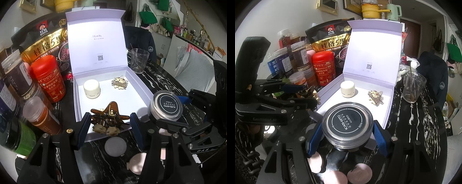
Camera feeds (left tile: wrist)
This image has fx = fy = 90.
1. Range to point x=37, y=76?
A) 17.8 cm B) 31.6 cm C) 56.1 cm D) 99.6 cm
A
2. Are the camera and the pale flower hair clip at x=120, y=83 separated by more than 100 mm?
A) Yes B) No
A
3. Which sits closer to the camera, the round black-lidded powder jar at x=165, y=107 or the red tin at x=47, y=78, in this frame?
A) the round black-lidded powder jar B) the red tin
A
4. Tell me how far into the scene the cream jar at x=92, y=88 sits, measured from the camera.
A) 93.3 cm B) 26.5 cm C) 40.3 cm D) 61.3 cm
B
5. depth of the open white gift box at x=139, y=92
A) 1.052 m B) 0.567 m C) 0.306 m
C
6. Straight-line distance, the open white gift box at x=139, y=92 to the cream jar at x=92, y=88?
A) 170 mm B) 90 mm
A
